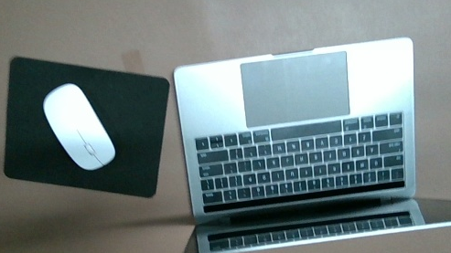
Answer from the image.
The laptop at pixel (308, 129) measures twenty centimetres across.
